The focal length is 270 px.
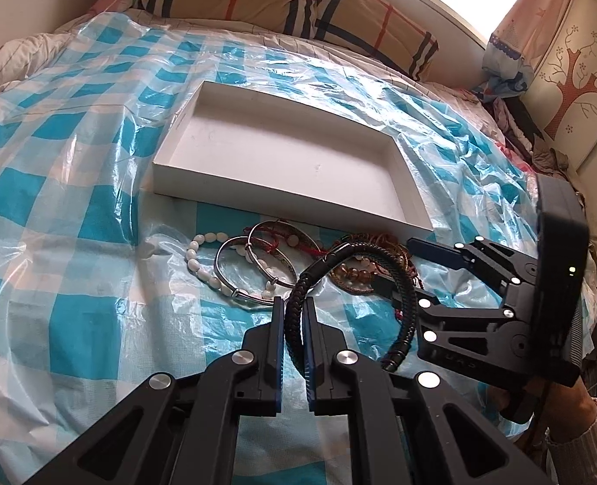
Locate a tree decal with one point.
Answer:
(582, 81)

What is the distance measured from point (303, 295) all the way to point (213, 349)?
64 mm

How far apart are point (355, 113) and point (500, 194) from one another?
0.38 metres

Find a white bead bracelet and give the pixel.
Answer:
(200,263)

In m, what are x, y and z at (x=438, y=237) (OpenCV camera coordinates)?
(0.182, -0.005, 0.315)

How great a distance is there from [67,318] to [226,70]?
1.618 feet

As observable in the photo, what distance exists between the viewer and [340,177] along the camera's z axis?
0.32 m

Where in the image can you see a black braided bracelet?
[353,249]

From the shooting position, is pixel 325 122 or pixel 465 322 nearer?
pixel 465 322

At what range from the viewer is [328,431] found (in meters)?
0.12

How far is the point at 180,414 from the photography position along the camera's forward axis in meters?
0.06

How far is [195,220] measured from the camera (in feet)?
0.70

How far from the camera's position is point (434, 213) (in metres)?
0.34

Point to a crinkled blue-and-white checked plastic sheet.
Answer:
(52, 216)

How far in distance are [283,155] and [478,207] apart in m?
0.35

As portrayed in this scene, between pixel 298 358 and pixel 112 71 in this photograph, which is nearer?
pixel 298 358

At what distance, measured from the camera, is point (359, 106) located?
0.50 metres

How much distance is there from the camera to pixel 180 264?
6.86 inches

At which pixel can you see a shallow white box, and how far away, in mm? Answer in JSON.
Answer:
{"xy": [291, 211], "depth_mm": 239}

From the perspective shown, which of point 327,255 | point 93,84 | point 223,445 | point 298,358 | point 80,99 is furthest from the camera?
point 93,84

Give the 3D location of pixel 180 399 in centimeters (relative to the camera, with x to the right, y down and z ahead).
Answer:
(-3.5, 4.7, 6.4)

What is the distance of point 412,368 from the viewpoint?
0.18m
